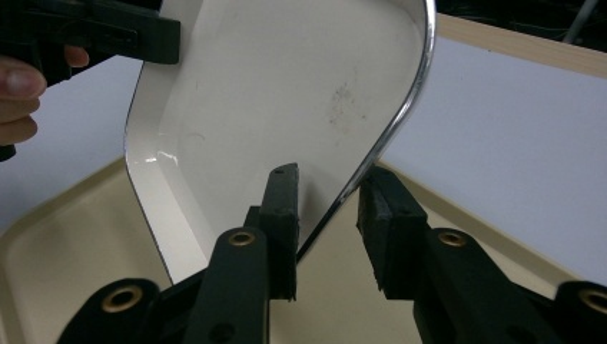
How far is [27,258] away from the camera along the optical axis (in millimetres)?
236

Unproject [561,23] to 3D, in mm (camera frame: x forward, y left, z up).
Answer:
(1405, -1176, 671)

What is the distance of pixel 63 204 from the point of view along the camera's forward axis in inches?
10.37

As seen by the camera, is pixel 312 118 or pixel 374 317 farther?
pixel 374 317

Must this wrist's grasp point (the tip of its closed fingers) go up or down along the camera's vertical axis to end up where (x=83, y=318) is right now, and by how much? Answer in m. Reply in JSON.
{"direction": "down", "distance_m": 0.017}

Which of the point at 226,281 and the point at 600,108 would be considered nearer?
the point at 226,281

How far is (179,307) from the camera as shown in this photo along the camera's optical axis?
2.38 inches

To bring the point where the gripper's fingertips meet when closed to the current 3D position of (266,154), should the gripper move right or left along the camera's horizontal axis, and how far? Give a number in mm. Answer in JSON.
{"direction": "left", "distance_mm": 23}

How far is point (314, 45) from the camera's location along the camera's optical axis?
10.3 cm

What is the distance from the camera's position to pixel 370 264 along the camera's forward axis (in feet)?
0.673

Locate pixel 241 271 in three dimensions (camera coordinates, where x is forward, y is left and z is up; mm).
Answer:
(58, 12, -19)

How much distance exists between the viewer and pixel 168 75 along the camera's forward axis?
0.606 ft

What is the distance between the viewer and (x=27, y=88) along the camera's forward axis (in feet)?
0.482

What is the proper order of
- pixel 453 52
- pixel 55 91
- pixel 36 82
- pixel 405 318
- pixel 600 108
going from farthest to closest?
pixel 55 91 > pixel 453 52 > pixel 600 108 > pixel 405 318 > pixel 36 82

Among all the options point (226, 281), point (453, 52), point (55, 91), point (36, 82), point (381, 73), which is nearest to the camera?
point (226, 281)

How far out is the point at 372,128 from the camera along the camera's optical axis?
0.283 ft

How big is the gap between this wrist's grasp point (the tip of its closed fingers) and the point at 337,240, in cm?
11.6

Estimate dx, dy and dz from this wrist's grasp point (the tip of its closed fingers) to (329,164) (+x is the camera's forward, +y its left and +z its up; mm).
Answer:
(-17, 1, 9)

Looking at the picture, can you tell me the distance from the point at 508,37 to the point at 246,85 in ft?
1.352

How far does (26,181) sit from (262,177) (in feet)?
0.980

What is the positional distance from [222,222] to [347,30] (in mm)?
102

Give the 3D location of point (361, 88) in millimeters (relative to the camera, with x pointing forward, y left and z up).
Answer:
(90, -17, 24)

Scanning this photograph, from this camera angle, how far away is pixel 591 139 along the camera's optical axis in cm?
25.5

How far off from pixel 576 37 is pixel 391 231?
1.700 meters

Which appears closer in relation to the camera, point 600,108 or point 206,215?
point 206,215

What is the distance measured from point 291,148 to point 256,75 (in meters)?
0.043

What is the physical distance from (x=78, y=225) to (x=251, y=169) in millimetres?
204
